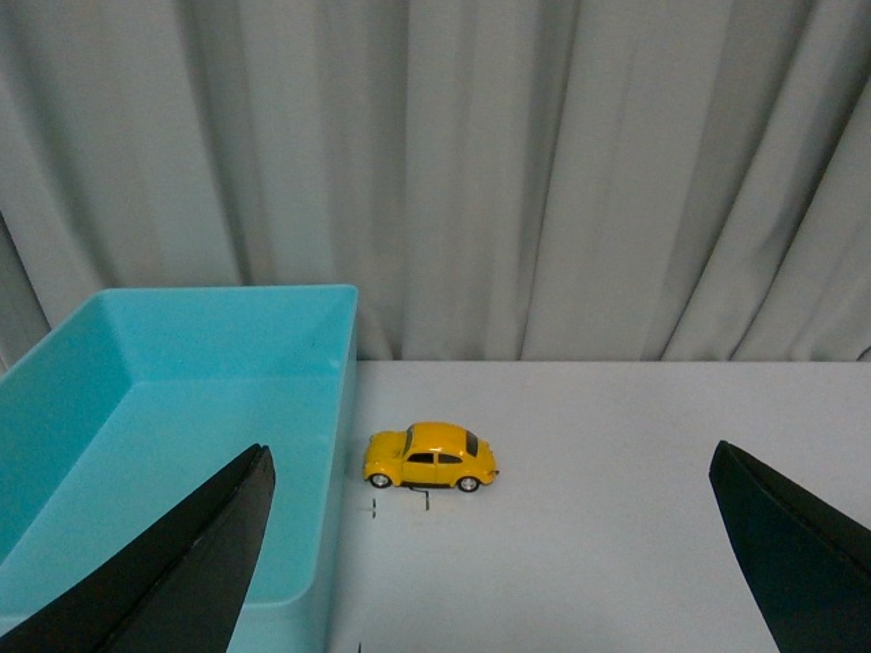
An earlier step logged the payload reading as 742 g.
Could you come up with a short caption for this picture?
A small object waits on a table beside an open container, seen from between a gripper's fingers.
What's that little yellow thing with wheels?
It's a toy car with a rounded, beetle-like shape.
How far forward until the jaws are level with the smooth turquoise bin at pixel 338,410, in cm? Round it. Tell me briefly.
Close to 20 cm.
Do I correct left or right to get aligned with the smooth turquoise bin at pixel 338,410? Answer in a sentence.
Pretty sure it's left.
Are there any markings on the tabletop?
Yes, there are a few short, dark line marks on the pale tabletop.
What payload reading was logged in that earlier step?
The payload reading logged was 742 g.
